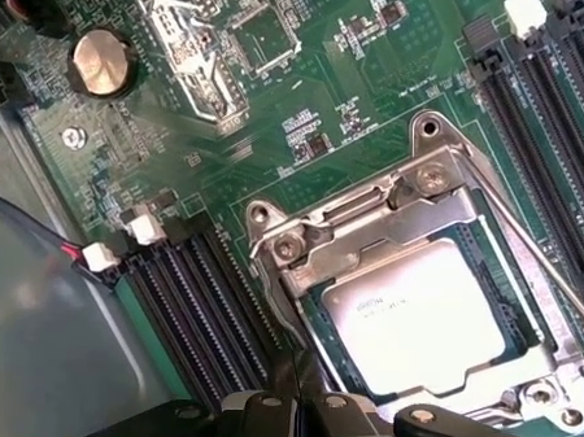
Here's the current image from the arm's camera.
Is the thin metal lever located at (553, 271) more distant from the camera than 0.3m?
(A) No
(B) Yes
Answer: A
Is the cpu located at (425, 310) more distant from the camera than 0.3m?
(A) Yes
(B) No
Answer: B
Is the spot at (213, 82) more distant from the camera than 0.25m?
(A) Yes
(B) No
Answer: B
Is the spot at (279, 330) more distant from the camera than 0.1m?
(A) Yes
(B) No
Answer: A
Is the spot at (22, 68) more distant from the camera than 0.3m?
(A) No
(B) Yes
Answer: A
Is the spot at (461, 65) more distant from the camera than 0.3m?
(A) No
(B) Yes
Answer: A
